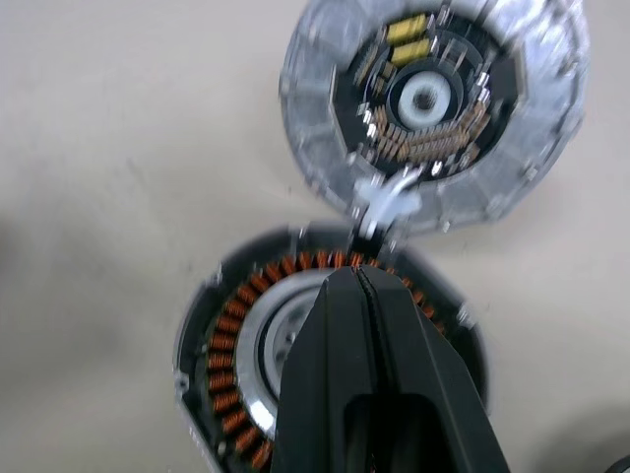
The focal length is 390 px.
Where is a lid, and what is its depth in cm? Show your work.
Pixel: (454, 102)
Opposite edges: (283, 116), (582, 116)
Apparent span = 582 - 283 = 299 px
Actual span ~ 9.4 cm
Distance = focal length * actual span / apparent span = 390 * 9.4 / 299 = 12.3 cm
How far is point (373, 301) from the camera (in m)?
0.075
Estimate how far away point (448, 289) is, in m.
0.131
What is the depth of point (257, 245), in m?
0.140
